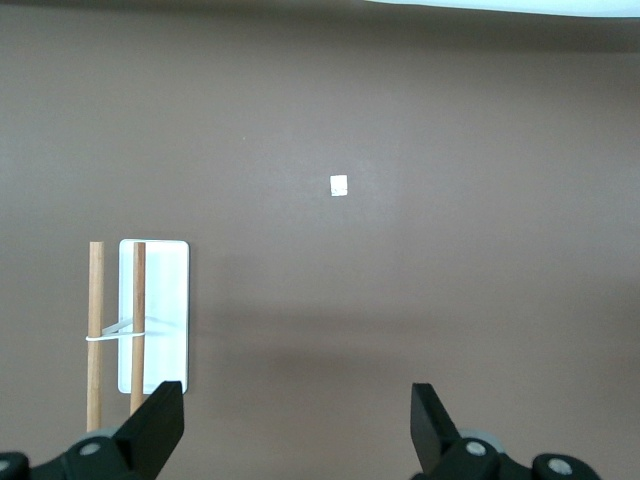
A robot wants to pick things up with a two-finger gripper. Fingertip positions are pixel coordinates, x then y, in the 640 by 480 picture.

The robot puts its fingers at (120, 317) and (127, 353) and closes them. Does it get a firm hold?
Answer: Yes

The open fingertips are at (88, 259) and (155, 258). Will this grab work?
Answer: No

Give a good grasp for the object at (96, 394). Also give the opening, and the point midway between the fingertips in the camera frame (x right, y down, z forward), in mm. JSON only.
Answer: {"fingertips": [[120, 318], [122, 347]], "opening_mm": 38, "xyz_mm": [-260, 114, 497]}

